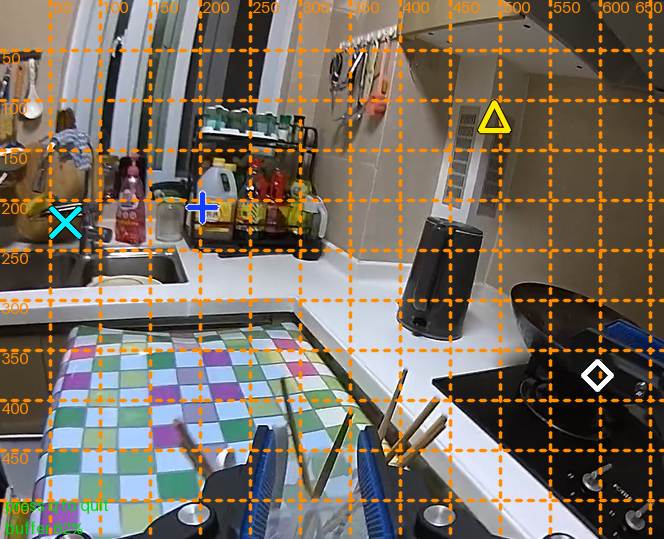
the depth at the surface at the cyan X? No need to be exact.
About 105 centimetres
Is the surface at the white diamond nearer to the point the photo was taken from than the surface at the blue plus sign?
Yes
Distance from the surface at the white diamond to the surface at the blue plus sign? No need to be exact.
About 118 centimetres
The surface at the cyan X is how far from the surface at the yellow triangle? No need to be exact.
About 127 centimetres
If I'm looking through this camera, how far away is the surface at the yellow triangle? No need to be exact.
About 100 centimetres
